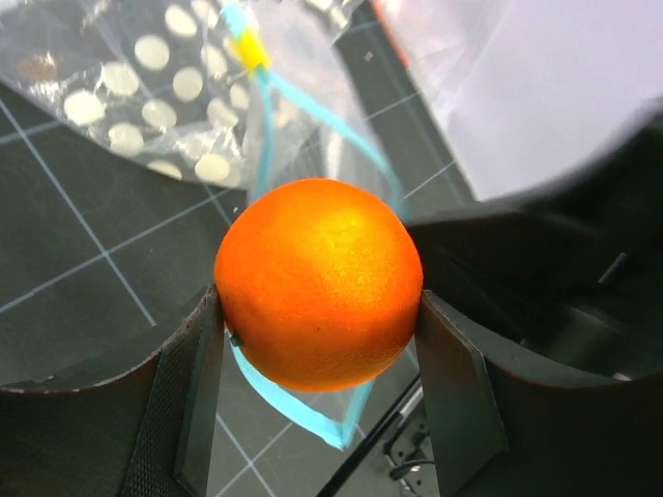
When you look at this photo, can you tell me which of the two, the surface at column 618, row 345 or the surface at column 407, row 349, is positioned farther away from the camera that took it?
=> The surface at column 407, row 349
Guess how far the surface at column 108, row 225 is from the lens. Use inches.
=> About 12.9 inches
Estimate the distance between the camera and the surface at column 163, row 428. Use inches.
=> About 3.2 inches
How far into the scene is the surface at column 573, row 269, counting from the camera? Use inches.
=> About 4.9 inches
If you measured straight from the surface at column 573, row 269 to the surface at column 163, row 428 with a ruler, what would you get? Use inches.
=> About 4.7 inches
